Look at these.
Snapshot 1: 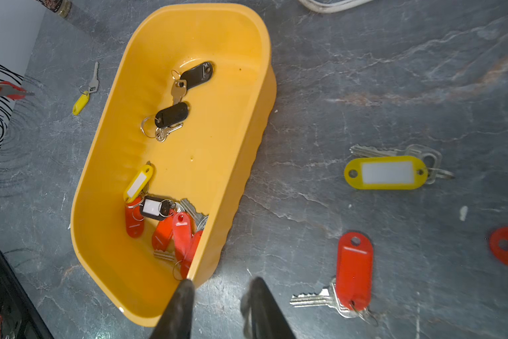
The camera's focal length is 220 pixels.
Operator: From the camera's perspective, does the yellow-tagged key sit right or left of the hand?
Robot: right
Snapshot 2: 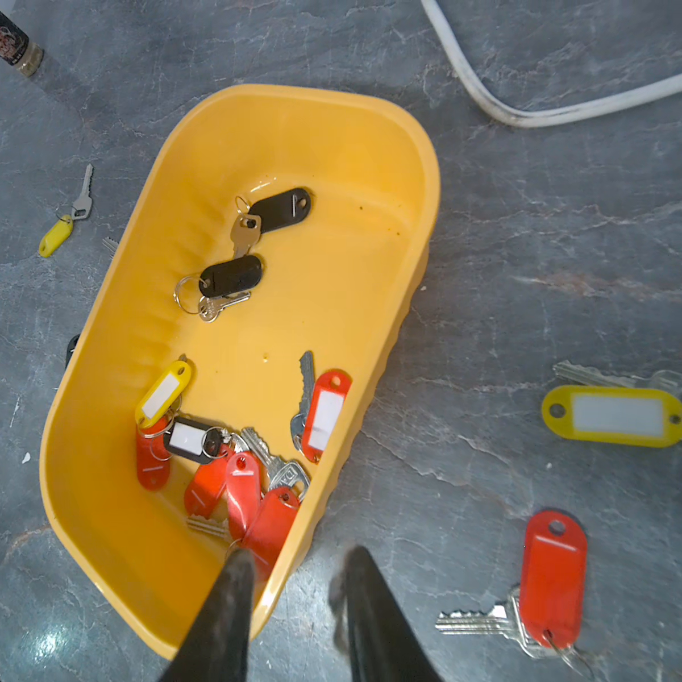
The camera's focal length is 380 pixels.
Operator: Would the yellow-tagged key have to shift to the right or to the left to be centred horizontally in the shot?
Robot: left
